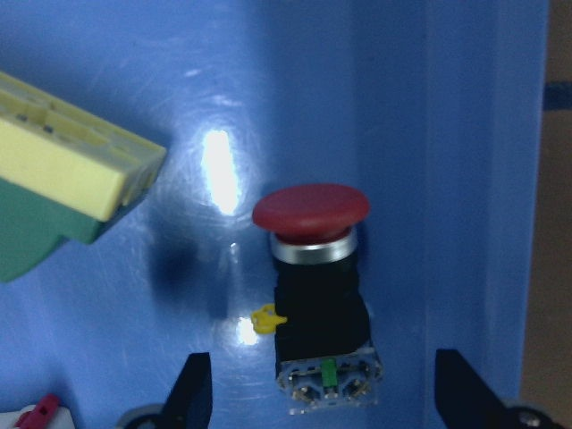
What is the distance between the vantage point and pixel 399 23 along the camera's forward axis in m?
0.151

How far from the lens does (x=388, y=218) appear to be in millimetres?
175

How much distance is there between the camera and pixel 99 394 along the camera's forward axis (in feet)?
0.627

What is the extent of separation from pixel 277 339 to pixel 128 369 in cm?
8.3

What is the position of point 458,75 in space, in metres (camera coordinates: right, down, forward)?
(0.063, -0.053, 0.158)

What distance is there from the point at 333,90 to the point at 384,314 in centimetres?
10.0

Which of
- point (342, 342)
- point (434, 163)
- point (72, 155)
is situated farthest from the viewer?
point (434, 163)

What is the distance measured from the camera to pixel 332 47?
0.153 m

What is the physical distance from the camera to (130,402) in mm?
194

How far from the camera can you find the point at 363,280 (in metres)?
0.183

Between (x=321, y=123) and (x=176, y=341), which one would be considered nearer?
(x=321, y=123)

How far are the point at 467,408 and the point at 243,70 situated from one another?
5.31 inches

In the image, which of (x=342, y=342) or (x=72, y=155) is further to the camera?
(x=342, y=342)

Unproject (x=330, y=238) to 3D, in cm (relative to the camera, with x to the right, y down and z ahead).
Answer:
(1.3, 0.8, 14.3)

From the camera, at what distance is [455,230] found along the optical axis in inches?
7.01

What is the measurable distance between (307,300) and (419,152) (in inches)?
2.92

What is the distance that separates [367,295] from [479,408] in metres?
0.073

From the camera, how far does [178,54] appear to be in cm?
15.1

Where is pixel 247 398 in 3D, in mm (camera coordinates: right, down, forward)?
(-22, 87, 198)

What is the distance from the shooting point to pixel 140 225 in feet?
0.558

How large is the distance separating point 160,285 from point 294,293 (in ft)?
0.214

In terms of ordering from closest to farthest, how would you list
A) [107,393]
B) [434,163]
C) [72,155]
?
[72,155], [434,163], [107,393]
